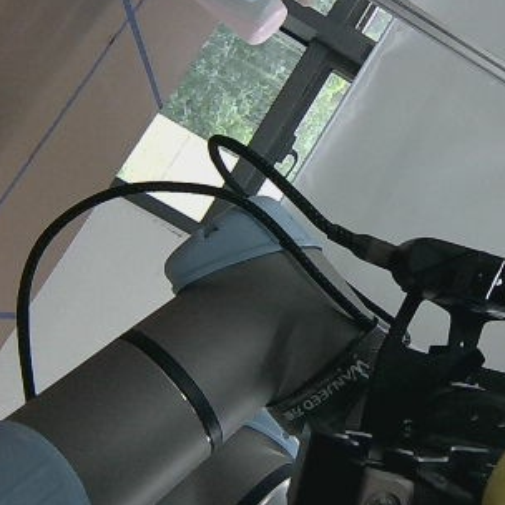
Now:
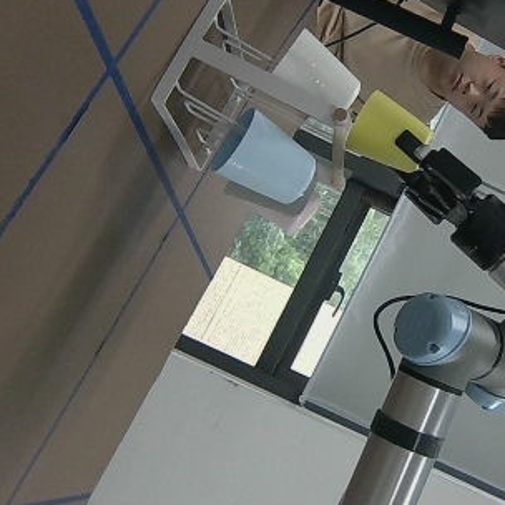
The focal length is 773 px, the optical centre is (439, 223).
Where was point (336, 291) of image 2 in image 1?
[289, 154]
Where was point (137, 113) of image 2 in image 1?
out of view
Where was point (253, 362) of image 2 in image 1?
[198, 218]
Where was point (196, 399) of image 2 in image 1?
[138, 246]
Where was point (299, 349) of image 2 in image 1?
hidden
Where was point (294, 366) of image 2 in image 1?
hidden
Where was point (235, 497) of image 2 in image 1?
hidden
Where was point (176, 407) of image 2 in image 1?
[117, 253]
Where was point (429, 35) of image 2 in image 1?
out of view
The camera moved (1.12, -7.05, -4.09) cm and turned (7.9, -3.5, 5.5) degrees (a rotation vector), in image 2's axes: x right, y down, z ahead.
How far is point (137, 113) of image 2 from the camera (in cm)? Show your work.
Match in image 1: out of view, so can't triangulate
Depth by eye ~ 71.9 cm
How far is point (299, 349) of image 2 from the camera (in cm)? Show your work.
Match in image 1: hidden, so can't triangulate
Depth by eye ~ 275.2 cm
